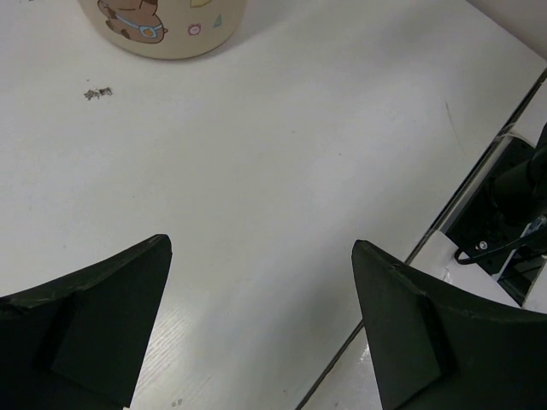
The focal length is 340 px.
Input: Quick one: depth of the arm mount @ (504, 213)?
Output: Approx. 0.397 m
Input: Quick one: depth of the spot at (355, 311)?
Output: Approx. 0.342 m
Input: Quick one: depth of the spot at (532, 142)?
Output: Approx. 0.462 m
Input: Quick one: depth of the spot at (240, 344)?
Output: Approx. 0.313 m
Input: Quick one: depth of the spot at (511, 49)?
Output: Approx. 0.530 m
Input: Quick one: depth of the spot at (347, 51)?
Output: Approx. 0.469 m
